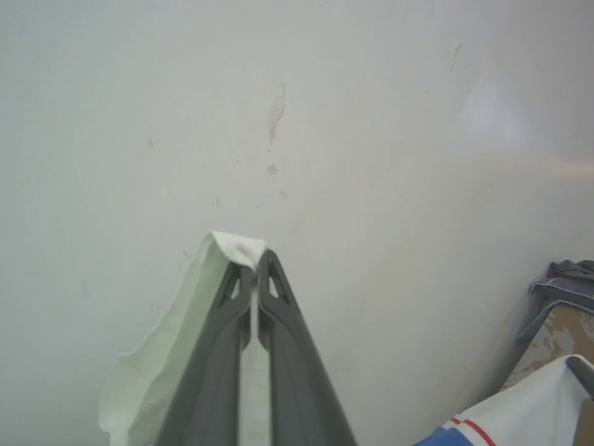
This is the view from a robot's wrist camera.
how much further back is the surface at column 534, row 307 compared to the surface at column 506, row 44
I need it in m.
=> 0.313 meters
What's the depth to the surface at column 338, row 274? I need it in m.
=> 0.576 meters
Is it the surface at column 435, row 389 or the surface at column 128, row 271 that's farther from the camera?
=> The surface at column 435, row 389
